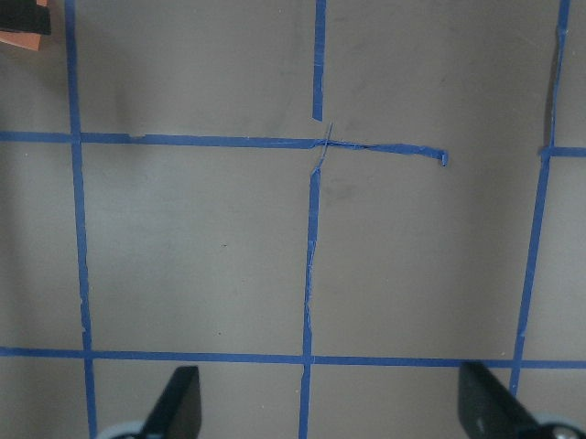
Sideways and up-down adjustment to point the claw at the orange block at (x=25, y=40) (cm)?
Approximately 26.9 cm to the left and 20.2 cm up.
How far is the orange block at (x=25, y=40) beyond where the jaws currently end, along the gripper axis (cm)?
Approx. 25.7 cm.
